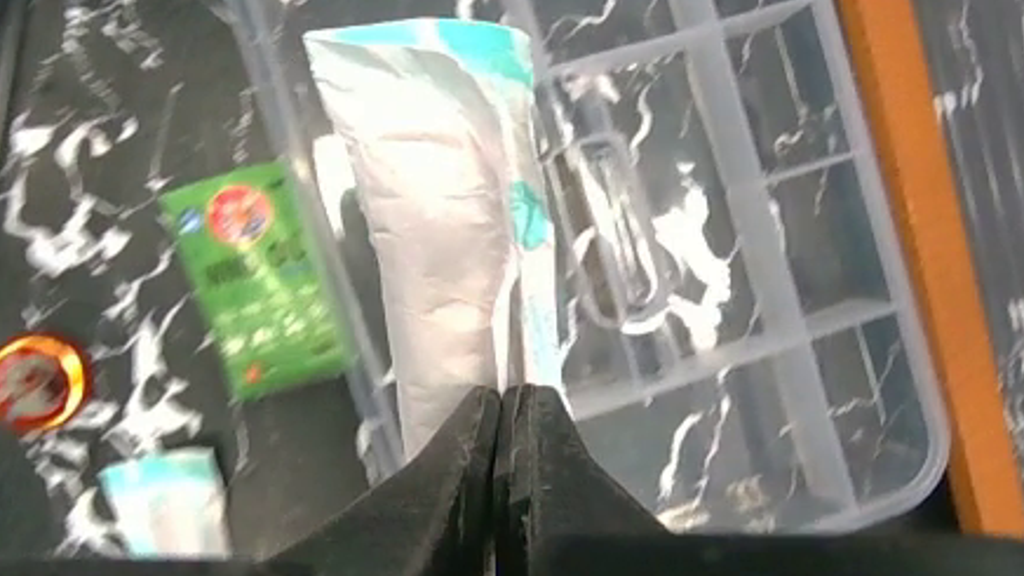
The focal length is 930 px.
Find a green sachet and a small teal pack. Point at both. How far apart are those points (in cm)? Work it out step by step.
Green sachet: pixel (247, 278), depth ~ 23.3 cm
Small teal pack: pixel (165, 501), depth ~ 24.9 cm
Offset in the image plane ~ 6.6 cm
Depth offset = 24.9 - 23.3 = 1.6 cm
Total distance = sqrt(offset in the image plane**2 + depth offset**2) = sqrt(6.6**2 + 1.6**2) = 6.8 cm
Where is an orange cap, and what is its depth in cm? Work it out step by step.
Location: (31, 384)
Edges: (35, 335), (35, 433)
Size in pixels = 433 - 335 = 98 px
Actual size ~ 2.6 cm
Depth = focal length * actual size / size in pixels = 930 * 2.6 / 98 = 24.7 cm
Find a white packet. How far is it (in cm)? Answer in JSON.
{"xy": [423, 196], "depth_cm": 13.0}
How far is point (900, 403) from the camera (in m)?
0.266
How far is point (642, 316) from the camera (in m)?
0.269
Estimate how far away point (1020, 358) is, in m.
0.294
